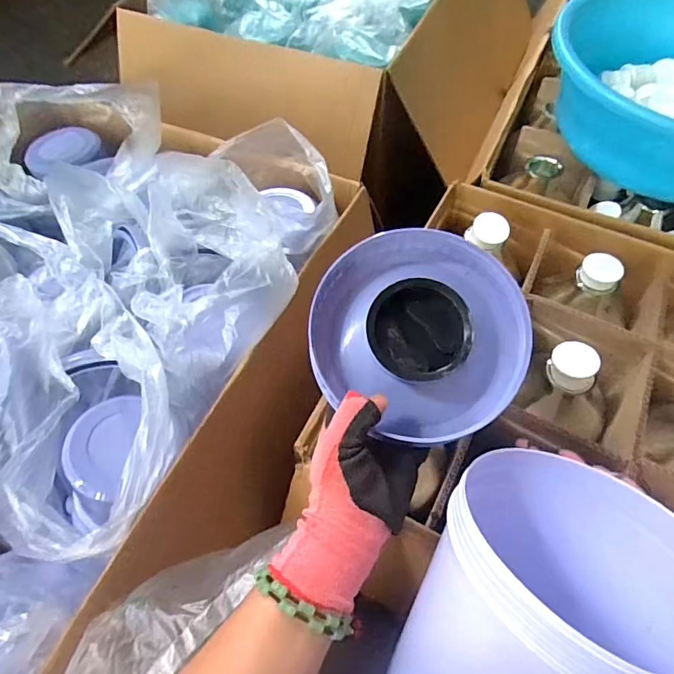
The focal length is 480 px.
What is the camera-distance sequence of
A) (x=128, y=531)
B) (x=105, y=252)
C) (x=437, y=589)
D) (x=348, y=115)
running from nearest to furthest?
1. (x=437, y=589)
2. (x=128, y=531)
3. (x=105, y=252)
4. (x=348, y=115)

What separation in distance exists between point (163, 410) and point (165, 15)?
73.7 centimetres

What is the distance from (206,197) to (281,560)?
0.360 meters

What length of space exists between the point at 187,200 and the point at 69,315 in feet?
0.551

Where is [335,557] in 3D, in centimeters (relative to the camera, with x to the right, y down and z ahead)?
(-0.1, 13.4, 29.3)

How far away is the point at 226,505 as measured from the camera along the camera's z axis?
49.3 centimetres

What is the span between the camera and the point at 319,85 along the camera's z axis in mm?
707

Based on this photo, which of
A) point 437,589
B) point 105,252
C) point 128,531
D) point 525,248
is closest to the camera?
point 437,589

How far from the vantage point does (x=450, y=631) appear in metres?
0.293

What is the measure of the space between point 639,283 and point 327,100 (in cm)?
50.2

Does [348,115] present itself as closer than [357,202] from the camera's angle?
No

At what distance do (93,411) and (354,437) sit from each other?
25.5 centimetres

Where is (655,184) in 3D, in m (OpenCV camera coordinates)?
(0.412, -0.198, 0.624)

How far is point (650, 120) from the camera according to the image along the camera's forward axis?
56.9 centimetres

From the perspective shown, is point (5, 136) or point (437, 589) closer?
point (437, 589)

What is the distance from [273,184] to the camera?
0.606m

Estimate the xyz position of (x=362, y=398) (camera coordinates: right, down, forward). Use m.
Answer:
(0.017, 0.040, 0.314)

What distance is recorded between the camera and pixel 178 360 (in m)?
0.419

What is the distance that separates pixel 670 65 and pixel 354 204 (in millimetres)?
557

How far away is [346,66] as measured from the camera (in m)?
0.693

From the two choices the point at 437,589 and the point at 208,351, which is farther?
the point at 208,351

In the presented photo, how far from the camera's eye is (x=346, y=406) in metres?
0.313

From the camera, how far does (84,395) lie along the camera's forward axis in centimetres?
48.0
